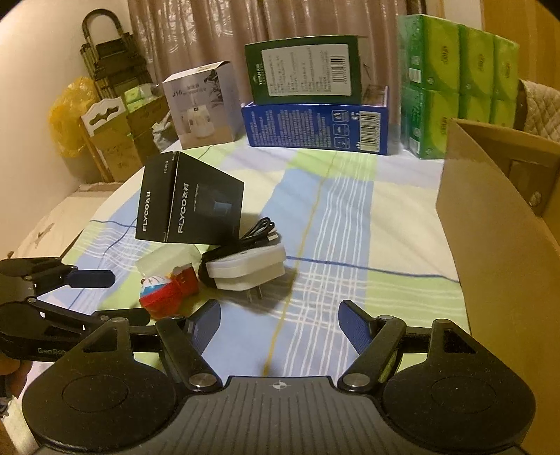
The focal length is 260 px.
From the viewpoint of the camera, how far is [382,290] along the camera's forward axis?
0.239 m

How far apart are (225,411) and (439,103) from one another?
484 millimetres

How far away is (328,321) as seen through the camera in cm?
22.7

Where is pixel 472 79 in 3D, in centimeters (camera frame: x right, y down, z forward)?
(33.2, -28.0, 29.1)

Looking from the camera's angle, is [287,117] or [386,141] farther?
[287,117]

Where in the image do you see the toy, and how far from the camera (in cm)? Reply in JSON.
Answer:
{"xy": [170, 293], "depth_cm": 23.2}

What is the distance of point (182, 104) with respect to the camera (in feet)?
1.624

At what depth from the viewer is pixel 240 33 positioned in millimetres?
1144

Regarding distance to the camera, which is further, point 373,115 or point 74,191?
point 74,191

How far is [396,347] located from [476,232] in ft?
0.598

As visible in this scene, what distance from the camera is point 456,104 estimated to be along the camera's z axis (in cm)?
32.9

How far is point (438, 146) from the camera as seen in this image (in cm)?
38.7

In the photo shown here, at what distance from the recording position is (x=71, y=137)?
107.2 centimetres

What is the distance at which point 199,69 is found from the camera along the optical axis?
1.522 feet

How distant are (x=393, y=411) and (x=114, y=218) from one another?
0.499m

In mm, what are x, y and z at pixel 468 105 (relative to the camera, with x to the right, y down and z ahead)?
(335, -242, 325)

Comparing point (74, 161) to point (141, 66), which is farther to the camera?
point (141, 66)

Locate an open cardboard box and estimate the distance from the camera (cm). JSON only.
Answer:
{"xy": [490, 224], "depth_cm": 15.8}

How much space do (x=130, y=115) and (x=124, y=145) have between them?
0.147 m
